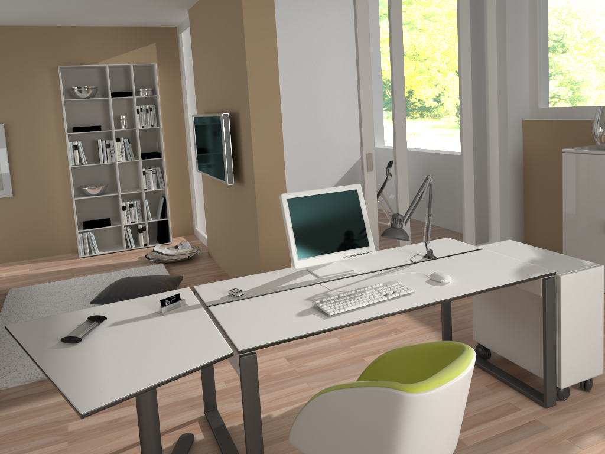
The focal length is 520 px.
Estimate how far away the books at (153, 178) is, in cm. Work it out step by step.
Edge pixels: (154, 168), (154, 189)
Real size: about 26.2 cm
Size in the image = 189 - 168 = 21 px
Depth = focal length * real size / size in the image = 520 * 26.2 / 21 = 648.8 cm
